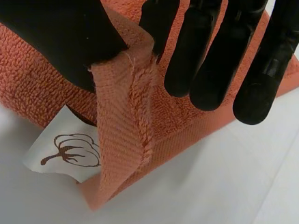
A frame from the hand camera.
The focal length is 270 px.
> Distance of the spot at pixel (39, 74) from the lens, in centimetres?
16.4 centimetres
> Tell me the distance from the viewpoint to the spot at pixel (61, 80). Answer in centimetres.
16.8 centimetres
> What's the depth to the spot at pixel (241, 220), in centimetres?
19.7 centimetres
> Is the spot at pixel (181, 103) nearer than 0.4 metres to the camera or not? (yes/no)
Yes
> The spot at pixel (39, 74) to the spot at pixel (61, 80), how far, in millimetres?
13 millimetres
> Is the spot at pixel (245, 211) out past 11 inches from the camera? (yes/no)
No
